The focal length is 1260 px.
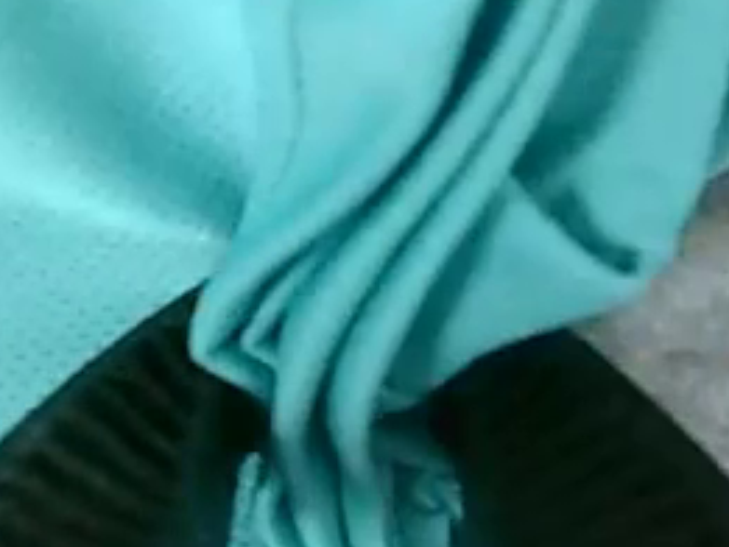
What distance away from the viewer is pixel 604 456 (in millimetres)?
100

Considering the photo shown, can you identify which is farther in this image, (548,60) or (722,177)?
(722,177)

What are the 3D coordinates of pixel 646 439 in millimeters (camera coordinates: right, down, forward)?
(22, 13, 101)

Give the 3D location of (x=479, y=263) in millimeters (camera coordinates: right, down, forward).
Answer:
(9, -1, 105)

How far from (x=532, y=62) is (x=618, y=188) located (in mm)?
14

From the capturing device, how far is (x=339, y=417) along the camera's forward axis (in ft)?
0.371

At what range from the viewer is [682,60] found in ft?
0.307

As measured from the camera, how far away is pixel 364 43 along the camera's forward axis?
0.095 metres

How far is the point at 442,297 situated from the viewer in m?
0.108

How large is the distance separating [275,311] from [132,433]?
0.051 ft

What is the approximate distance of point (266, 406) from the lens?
11.5cm

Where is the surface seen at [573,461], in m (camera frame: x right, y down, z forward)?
(0.016, 0.014, 0.100)

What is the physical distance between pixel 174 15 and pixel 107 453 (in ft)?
0.115

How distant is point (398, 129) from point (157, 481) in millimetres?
32

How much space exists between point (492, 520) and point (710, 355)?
1.66 inches

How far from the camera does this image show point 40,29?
4.11 inches

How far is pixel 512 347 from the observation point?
0.115 m

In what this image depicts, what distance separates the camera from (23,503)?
0.316 ft

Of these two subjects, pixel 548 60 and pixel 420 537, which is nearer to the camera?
pixel 548 60
